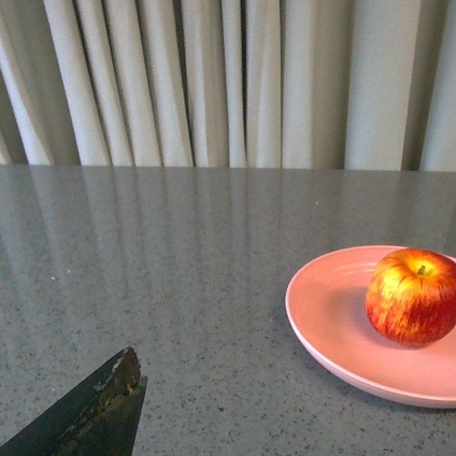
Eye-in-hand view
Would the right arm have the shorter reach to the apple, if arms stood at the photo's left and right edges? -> yes
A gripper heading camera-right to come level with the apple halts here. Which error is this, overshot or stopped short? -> stopped short
